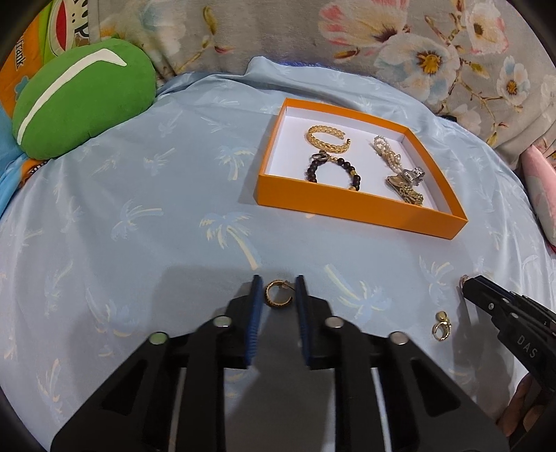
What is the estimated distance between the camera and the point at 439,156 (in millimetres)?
285

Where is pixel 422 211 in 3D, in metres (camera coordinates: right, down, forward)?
(0.123, -0.012, 0.152)

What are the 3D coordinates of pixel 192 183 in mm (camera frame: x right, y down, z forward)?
(-78, -39, 184)

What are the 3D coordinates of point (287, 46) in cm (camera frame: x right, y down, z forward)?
(1.9, -36.9, 32.7)

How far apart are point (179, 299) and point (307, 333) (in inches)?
3.24

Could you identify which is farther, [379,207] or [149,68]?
[149,68]

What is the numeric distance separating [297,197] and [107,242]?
0.521 feet

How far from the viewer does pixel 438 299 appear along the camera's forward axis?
0.129 meters

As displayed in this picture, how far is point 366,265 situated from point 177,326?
0.437 feet

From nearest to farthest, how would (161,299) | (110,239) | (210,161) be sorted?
1. (161,299)
2. (110,239)
3. (210,161)

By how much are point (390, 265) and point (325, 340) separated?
0.104 metres

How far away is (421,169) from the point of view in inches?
8.41

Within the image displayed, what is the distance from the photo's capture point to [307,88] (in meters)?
0.317

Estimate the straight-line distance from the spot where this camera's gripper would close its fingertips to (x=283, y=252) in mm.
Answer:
23

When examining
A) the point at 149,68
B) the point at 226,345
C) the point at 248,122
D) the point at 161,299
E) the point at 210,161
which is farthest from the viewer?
the point at 149,68

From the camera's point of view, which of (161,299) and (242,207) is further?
(242,207)

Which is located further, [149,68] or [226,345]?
[149,68]

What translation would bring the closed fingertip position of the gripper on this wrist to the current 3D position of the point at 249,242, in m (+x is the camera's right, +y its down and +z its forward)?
(-0.020, -0.023, 0.019)

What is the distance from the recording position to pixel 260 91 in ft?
1.070

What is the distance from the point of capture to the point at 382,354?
0.063 metres

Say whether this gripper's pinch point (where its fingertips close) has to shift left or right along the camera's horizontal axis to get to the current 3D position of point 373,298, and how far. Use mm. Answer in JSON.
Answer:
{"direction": "right", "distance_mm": 65}

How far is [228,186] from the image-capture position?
18.5 cm

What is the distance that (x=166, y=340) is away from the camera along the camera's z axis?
6.3 cm

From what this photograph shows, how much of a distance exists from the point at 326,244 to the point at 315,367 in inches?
3.94

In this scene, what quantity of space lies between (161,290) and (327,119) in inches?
12.19

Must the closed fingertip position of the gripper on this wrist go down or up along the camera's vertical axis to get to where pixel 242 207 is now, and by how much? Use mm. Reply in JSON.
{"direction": "up", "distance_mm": 49}

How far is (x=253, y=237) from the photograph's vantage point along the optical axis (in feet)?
0.502
